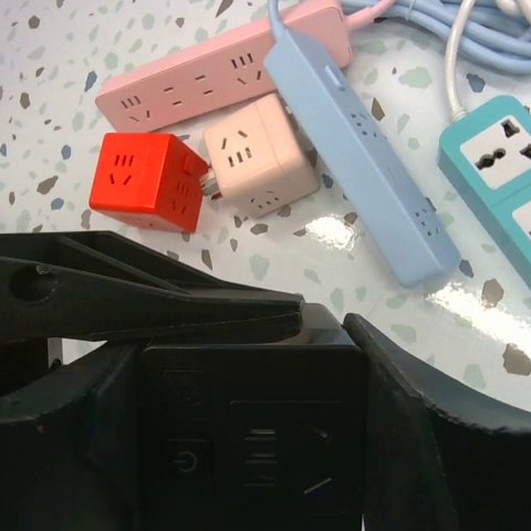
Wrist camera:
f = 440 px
- If someone looks at a mirrored copy of this photo, which side, left or right, should they search for the pale blue power strip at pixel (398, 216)? Format: JSON
- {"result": "left"}
- Would someone who claims the pale blue power strip lies left of the image centre be mistaken? Format: JSON
- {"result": "yes"}
